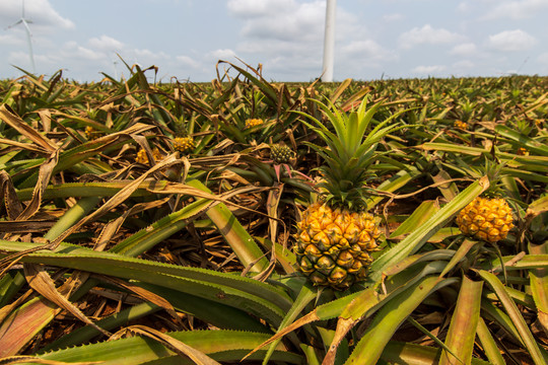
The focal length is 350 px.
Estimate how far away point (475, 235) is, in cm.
64.5
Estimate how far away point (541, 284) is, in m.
0.626
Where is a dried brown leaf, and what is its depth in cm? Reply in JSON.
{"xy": [53, 293], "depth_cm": 45.6}
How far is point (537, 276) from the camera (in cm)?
64.3
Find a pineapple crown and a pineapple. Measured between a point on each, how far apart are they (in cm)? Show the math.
Pineapple crown: pixel (347, 151), depth ≈ 52.9 cm
Pineapple: pixel (341, 202), depth ≈ 55.0 cm
Offset in the image plane ≈ 7.8 cm
Depth offset = 55.0 − 52.9 = 2.1 cm
Total distance = √(offset in the image plane² + depth offset²) = √(7.8² + 2.1²) = 8.1 cm
